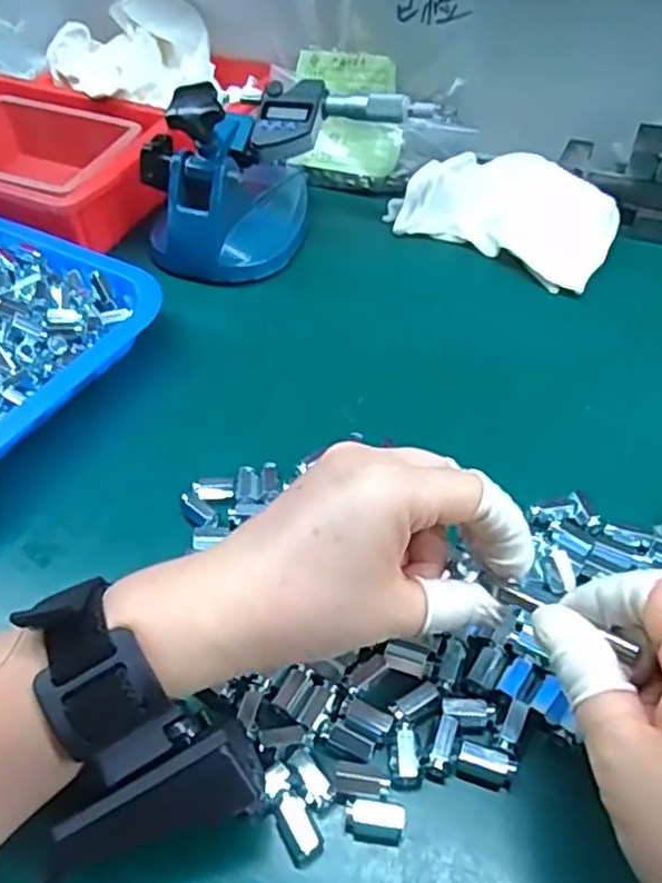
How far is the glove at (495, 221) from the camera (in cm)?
52.4
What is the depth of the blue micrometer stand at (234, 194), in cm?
51.9
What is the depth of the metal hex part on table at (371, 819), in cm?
26.7
